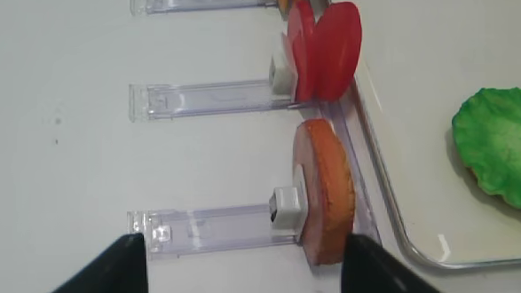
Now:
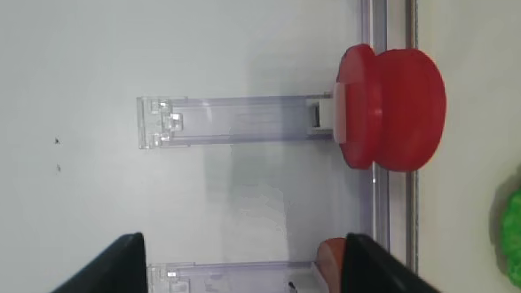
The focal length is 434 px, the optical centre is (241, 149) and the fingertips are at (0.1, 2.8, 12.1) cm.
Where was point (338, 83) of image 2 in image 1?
[287, 35]
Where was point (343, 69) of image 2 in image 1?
[289, 27]
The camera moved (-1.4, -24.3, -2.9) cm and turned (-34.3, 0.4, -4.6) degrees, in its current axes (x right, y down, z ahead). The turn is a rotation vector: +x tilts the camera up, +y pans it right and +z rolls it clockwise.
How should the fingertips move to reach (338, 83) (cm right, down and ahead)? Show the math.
In image 1: (287, 35)
Lens distortion: small
Corrected for the turn = (287, 35) rotated by (34.3, -0.4, 4.6) degrees = (332, -342)
Shift in y = -342 - 83 = -425 px
Pixels from centre = -342 - 149 = -491 px
Depth = (focal length × move down - pixels from centre × move ahead) / shift = (434 × (-24.3) - (-491) × (-2.9)) / (-425) = (-10546.2 - 1423.9) / (-425) = -11970.1 / (-425) = 28.2 cm
Right of the camera = (x - centre x) × depth / focal length = (338 - 241) × 28.2 / 434 = 6.3 cm
Down from the camera = (y - centre y) × depth / focal length = (83 - 149) × 28.2 / 434 = -4.3 cm
From the fingertips = (right, down, depth) - fingertips = (6.3, -4.3, 28.2) - (0.1, 2.8, 12.1) = (6.2, -7.1, 16.1) cm
Between the fingers? no
